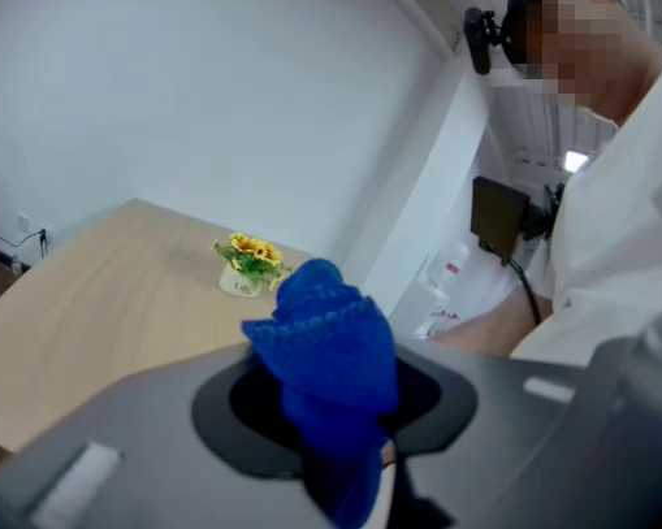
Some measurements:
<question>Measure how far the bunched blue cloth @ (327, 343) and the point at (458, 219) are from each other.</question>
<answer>Best guess: 228.8 centimetres.</answer>
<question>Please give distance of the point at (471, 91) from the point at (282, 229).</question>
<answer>About 162.4 centimetres apart.</answer>
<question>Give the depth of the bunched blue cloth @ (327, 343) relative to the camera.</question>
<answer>Approximately 7.1 centimetres.</answer>
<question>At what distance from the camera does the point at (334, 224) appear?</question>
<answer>I'd say 119.4 centimetres.</answer>
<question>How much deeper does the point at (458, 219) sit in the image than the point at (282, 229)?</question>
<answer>It's 79.8 centimetres farther away.</answer>
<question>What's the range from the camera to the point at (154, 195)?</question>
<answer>Looks like 66.4 centimetres.</answer>
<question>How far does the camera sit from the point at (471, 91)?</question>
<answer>I'd say 89.9 centimetres.</answer>
